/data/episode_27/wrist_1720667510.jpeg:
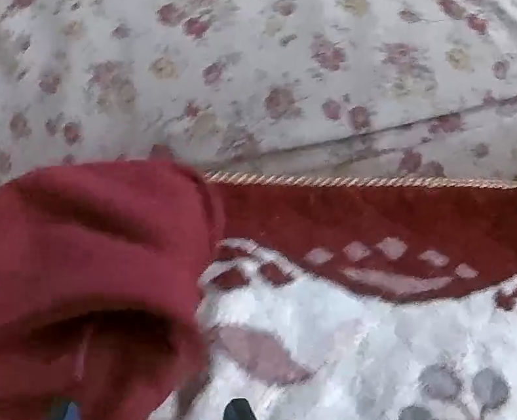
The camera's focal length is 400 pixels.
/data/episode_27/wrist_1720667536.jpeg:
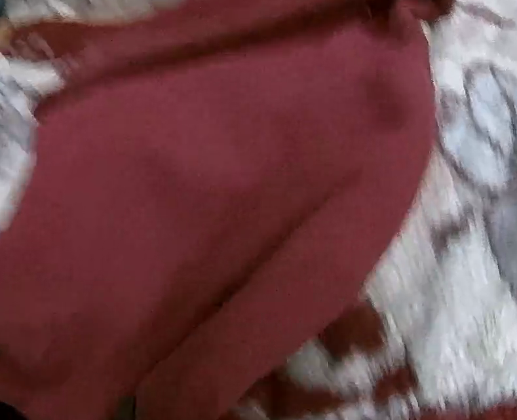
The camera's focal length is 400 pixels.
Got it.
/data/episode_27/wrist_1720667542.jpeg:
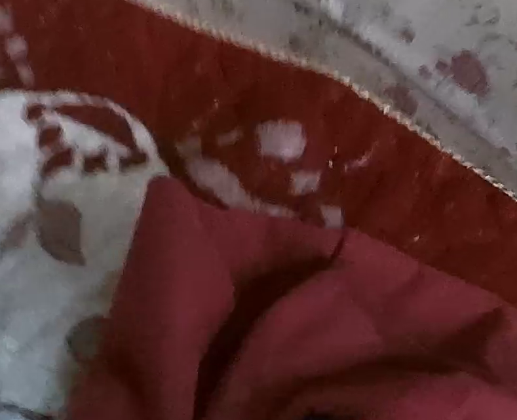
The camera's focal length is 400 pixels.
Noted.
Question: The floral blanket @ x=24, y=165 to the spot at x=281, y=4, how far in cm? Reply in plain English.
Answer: That's roughly 21.6 cm.

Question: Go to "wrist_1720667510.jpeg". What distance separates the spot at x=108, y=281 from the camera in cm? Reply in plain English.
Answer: I'd estimate 17.7 cm.

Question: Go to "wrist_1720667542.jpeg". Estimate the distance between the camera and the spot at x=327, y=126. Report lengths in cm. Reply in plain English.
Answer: Somewhere near 23.7 cm.

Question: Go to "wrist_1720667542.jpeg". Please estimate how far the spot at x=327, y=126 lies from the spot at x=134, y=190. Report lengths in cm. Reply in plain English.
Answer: My estimate is 11.9 cm.

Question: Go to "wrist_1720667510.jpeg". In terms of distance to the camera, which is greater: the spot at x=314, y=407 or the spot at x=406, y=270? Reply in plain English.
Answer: Looks like the spot at x=406, y=270.

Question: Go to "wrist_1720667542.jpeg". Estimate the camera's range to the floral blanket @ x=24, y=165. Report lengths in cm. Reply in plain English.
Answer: Close to 26.0 cm.

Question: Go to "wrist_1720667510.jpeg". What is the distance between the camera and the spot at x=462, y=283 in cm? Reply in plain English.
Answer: I'd estimate 24.9 cm.

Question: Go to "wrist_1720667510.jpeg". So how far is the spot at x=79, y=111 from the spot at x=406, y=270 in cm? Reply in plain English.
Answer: It's about 31.3 cm.

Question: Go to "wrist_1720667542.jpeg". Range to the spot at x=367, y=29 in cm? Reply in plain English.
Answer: About 22.8 cm.

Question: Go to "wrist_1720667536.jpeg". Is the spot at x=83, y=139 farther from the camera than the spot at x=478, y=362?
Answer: yes

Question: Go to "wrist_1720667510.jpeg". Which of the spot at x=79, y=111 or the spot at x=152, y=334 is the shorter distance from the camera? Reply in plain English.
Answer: The spot at x=152, y=334 is nearer the lens.

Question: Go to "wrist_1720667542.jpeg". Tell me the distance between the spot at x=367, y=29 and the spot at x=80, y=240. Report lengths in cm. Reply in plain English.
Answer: My estimate is 21.5 cm.

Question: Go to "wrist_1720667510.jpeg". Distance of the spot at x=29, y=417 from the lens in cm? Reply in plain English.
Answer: 14.8 cm.

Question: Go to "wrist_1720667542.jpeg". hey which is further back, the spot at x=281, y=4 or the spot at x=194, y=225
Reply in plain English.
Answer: I'd go with the spot at x=281, y=4.

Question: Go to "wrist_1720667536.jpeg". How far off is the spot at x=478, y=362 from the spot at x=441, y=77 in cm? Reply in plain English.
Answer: Around 14.0 cm, point to point.

